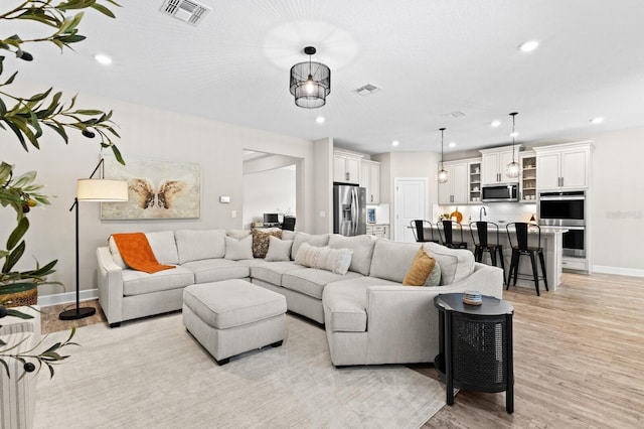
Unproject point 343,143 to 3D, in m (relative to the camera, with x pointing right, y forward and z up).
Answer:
(0.48, 7.23, 1.58)

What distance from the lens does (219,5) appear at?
2439 millimetres

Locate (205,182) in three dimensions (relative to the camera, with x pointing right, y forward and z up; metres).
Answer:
(-1.92, 5.35, 0.52)

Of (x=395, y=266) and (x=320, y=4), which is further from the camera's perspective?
(x=395, y=266)

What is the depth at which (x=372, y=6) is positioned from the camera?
8.02ft

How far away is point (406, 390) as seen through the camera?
222 cm

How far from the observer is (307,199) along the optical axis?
6.78 metres

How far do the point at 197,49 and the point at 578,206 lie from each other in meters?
6.87

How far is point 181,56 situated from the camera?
126 inches

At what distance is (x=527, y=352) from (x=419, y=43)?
289 centimetres

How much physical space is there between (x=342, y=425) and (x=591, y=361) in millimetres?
2225

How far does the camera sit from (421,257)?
2.83 meters

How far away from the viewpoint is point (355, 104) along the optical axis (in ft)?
15.0

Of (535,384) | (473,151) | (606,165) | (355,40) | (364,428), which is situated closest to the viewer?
(364,428)

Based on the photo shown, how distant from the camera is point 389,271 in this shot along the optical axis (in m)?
3.41

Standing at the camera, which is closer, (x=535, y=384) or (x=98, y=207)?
(x=535, y=384)

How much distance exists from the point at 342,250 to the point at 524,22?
271cm

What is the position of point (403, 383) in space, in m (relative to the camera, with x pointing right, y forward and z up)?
(0.58, 2.31, -1.20)

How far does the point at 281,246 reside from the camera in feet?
15.4

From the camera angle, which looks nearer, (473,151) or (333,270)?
(333,270)

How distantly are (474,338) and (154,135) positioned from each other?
4821mm

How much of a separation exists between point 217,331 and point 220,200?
3.32 m

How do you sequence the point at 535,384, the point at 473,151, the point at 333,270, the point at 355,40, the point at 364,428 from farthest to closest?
1. the point at 473,151
2. the point at 333,270
3. the point at 355,40
4. the point at 535,384
5. the point at 364,428
